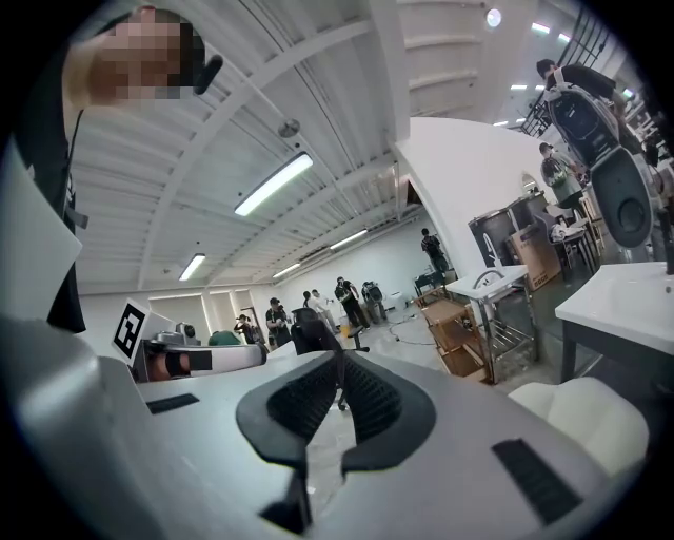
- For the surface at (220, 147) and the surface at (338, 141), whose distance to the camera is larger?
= surface at (338, 141)
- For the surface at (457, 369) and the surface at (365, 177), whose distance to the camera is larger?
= surface at (365, 177)
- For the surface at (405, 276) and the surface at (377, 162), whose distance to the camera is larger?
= surface at (405, 276)
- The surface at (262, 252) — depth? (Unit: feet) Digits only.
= 13.1
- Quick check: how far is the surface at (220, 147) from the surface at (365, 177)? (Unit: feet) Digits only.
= 7.1
